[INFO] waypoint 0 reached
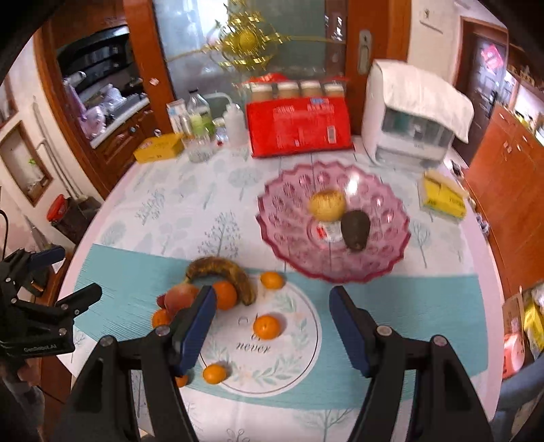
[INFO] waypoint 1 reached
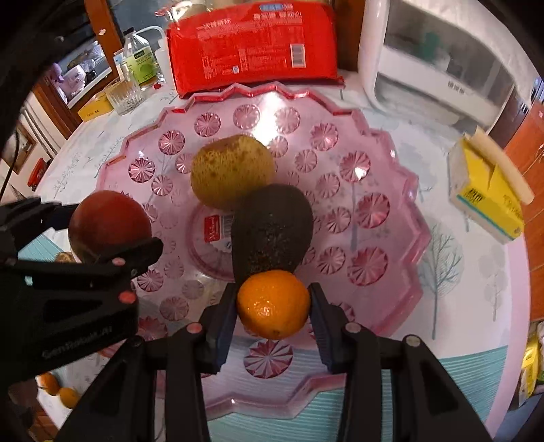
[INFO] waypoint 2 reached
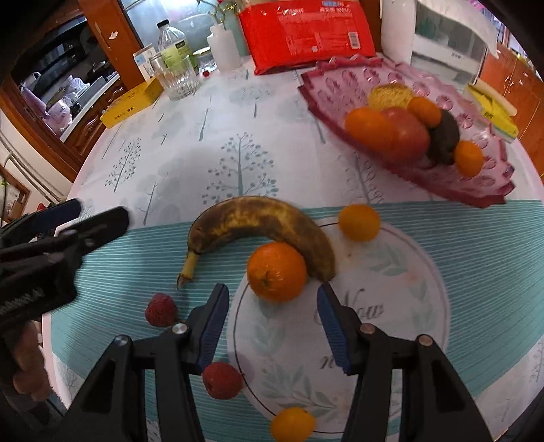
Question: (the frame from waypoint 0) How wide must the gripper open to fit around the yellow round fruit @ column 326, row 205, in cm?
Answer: 7.1 centimetres

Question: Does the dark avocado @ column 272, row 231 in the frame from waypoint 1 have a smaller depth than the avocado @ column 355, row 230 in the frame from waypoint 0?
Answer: yes

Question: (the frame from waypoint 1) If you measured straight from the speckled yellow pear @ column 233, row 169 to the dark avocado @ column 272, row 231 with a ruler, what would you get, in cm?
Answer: 5.6 centimetres

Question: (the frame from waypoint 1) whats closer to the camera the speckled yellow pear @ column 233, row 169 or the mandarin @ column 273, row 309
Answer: the mandarin

